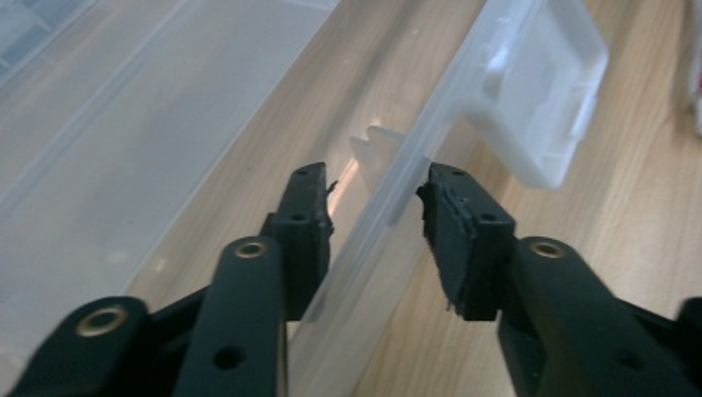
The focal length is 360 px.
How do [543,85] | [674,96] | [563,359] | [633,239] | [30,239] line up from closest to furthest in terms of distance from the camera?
[563,359] < [543,85] < [633,239] < [674,96] < [30,239]

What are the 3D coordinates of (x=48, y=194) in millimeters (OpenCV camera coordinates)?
(-195, -3, 229)

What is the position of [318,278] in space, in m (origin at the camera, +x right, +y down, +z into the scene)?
(-0.008, 0.019, 0.084)

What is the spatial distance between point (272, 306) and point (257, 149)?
0.18m

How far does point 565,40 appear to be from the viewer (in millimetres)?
139

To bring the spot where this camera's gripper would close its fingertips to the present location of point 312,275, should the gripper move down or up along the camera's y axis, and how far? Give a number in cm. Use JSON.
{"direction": "down", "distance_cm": 2.2}

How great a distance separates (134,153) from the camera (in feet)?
0.78

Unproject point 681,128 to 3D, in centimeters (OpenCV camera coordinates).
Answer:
(16.5, -3.5, 17.8)

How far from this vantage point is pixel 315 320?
0.278ft

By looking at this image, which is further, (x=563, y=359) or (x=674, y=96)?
(x=674, y=96)

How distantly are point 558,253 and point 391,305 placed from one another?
0.342 ft

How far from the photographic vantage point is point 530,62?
0.12m

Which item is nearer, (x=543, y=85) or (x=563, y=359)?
(x=563, y=359)

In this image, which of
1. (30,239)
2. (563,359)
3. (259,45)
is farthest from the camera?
(259,45)

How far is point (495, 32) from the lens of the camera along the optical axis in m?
0.10

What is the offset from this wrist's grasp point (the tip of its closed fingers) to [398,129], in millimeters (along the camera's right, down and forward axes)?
(23, -36, 104)

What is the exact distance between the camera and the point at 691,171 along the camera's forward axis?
6.62 inches

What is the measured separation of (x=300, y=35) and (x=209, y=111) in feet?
0.29

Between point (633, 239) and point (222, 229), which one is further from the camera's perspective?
point (222, 229)

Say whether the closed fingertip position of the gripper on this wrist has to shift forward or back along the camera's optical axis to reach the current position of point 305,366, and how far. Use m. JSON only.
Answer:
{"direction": "back", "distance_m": 0.024}

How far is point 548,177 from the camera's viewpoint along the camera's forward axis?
0.392 feet

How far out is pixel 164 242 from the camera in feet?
0.69

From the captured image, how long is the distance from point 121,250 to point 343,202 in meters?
0.13

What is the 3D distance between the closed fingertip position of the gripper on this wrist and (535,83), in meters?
0.07

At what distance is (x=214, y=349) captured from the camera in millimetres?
51

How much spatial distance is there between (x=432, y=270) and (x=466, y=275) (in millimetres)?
96
